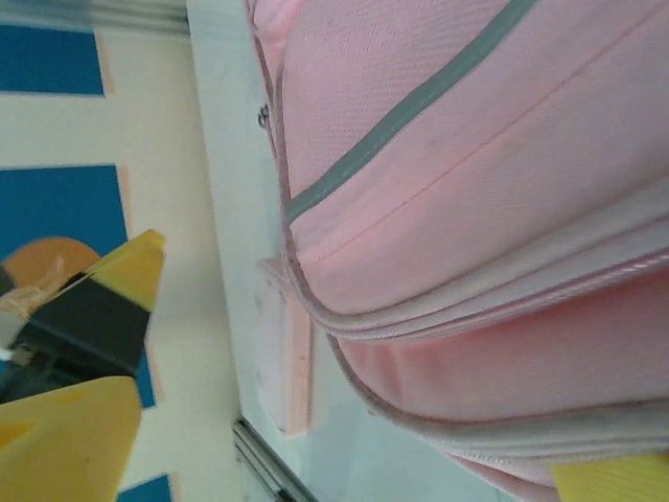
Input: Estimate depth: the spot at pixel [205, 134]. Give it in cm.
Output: It's roughly 65.4 cm from the lens.
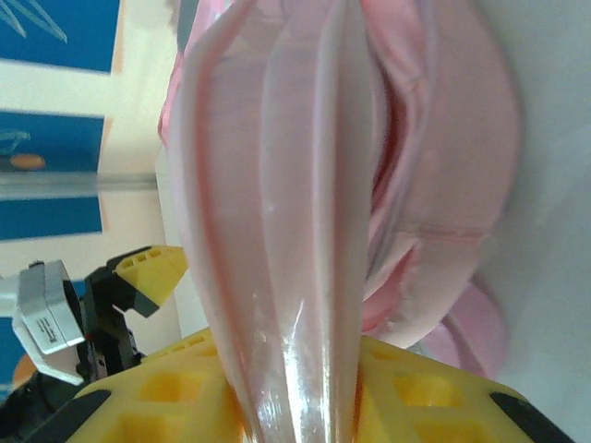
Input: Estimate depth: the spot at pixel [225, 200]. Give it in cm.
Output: It's roughly 6.9 cm from the lens.
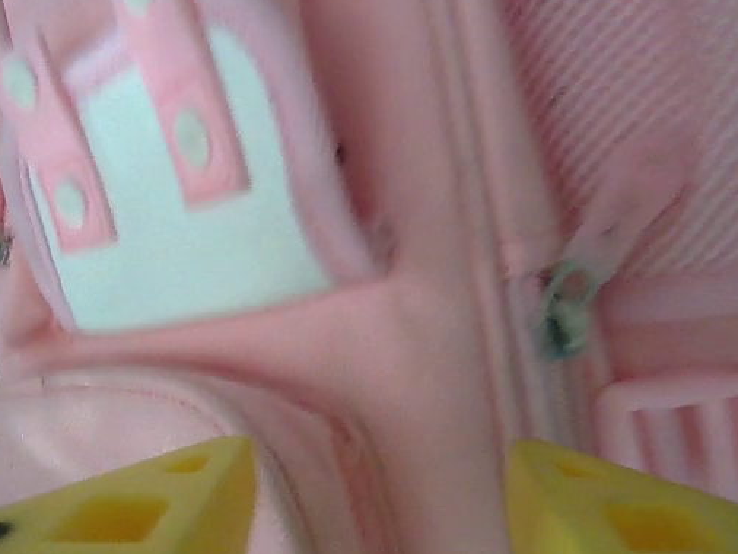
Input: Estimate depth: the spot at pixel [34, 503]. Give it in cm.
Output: It's roughly 7.0 cm from the lens.
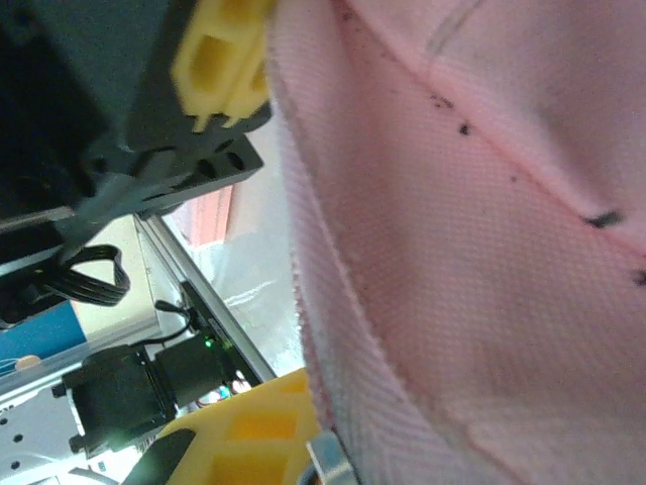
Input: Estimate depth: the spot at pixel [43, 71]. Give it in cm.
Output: It's roughly 6.6 cm from the lens.
